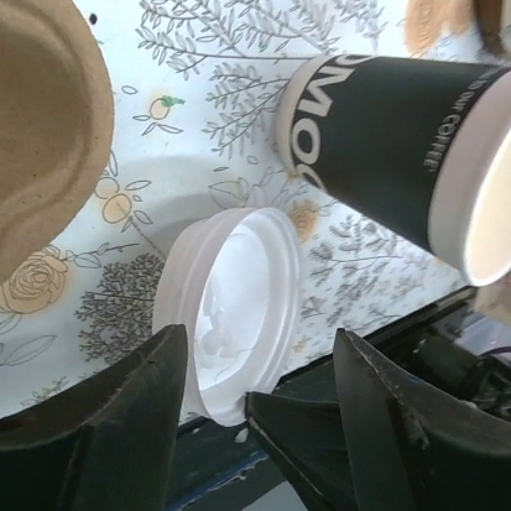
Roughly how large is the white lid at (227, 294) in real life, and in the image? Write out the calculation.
Real span ≈ 8.5 cm
Edges: (211, 418), (239, 209)
Span in the image = √((239 − 211)² + (418 − 209)²) = 211 px
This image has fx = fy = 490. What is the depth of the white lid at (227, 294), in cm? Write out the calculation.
Depth = focal length × real span / span in the image = 490 × 8.5 / 211 = 19.7 cm
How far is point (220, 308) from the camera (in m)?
0.205
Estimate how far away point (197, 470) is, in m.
0.324
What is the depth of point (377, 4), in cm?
24.2
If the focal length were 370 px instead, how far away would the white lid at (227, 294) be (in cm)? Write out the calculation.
Depth = focal length × real span / span in the image = 370 × 8.5 / 211 = 14.9 cm
